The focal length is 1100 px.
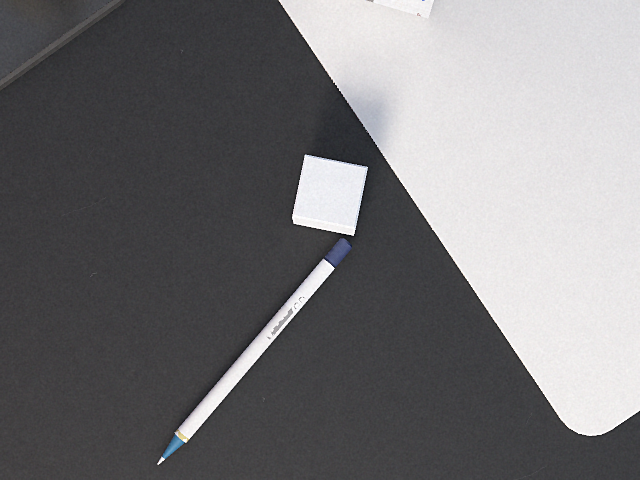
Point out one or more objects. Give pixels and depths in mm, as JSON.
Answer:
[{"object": "pen", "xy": [258, 346], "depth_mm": 498}]

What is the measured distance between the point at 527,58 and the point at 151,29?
178 mm

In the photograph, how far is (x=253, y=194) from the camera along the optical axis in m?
0.512

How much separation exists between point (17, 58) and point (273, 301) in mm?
164

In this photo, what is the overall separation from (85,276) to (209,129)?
0.293ft

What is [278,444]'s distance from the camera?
0.501 metres

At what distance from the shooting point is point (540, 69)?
1.691ft

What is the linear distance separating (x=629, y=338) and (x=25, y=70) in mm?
307

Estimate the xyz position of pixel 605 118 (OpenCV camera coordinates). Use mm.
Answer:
(133, -57, 513)

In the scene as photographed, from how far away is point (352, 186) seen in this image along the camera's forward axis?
1.586 feet

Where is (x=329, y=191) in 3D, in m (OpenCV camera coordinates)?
(0.004, -0.021, 0.483)

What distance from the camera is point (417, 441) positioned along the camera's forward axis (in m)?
0.501

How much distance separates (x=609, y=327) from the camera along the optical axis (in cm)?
50.3

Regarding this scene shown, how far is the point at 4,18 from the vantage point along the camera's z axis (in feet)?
1.680

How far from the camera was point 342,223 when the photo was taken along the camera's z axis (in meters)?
0.482
